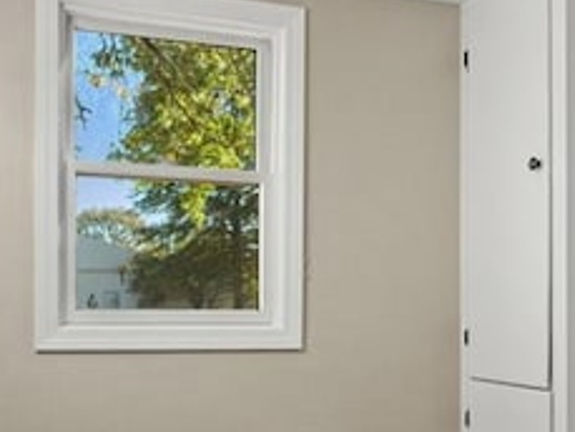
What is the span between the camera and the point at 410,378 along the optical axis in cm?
251

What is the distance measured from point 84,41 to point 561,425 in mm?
1717

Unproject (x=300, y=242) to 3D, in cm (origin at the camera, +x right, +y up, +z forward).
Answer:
(4, -9, 243)

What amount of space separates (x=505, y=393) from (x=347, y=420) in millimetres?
483

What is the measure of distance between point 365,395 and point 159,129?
1018 mm

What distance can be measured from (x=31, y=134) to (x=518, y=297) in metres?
1.42

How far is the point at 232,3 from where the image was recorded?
2.48 m

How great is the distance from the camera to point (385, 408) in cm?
247

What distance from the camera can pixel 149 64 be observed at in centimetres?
251

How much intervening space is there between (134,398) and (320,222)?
76 centimetres

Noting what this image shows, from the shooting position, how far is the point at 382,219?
2.55 m

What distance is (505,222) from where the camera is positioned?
7.87 feet

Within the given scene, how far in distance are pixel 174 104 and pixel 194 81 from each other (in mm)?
96

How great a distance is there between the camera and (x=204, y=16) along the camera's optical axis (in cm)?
246

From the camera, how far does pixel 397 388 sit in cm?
249

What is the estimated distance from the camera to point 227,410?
2.31m

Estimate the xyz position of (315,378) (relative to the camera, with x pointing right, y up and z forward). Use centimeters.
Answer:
(9, -49, 241)

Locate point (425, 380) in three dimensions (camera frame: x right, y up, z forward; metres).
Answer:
(0.44, -0.53, 2.52)
